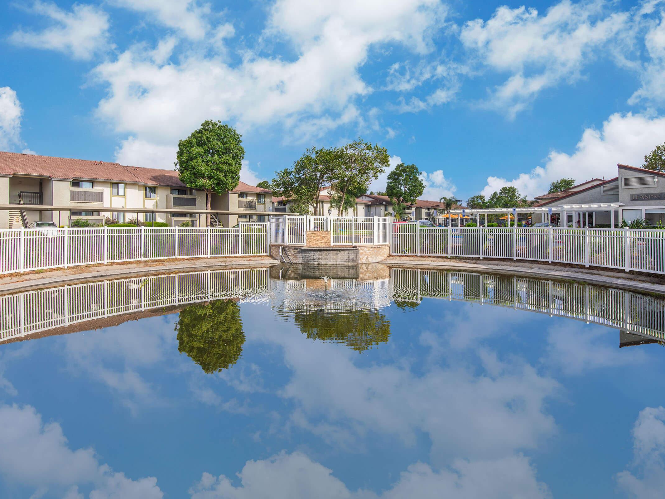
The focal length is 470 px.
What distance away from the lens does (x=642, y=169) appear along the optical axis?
96.9ft

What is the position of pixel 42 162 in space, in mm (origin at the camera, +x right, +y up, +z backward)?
(-23417, 6988, -37866)

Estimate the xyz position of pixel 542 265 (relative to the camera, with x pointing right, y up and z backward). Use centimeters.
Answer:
(836, -64, -1861)

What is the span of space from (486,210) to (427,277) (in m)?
16.5

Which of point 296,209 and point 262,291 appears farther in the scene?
point 296,209

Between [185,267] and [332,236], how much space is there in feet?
23.7

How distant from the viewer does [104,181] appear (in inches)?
1521

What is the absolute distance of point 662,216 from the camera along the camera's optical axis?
28.9 m

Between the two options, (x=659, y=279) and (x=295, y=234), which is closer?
(x=659, y=279)

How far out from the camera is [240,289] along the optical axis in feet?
46.0

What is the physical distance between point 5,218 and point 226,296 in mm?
29287

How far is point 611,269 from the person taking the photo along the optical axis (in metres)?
16.0

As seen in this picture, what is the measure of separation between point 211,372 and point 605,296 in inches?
414

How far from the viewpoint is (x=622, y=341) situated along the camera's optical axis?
7.77m

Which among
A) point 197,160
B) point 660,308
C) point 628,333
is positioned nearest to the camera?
point 628,333

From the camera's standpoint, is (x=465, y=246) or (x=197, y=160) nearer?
(x=465, y=246)

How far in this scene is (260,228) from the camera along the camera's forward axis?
81.3 feet

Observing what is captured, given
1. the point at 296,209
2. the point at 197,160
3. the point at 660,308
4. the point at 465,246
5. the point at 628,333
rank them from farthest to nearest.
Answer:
the point at 296,209
the point at 197,160
the point at 465,246
the point at 660,308
the point at 628,333

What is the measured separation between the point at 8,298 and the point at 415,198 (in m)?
70.9

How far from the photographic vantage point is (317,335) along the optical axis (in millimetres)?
8227

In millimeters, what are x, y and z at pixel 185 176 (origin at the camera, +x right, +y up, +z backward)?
(-13301, 6622, -42437)

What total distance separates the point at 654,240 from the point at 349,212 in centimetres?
5329

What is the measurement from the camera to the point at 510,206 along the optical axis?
70938 millimetres
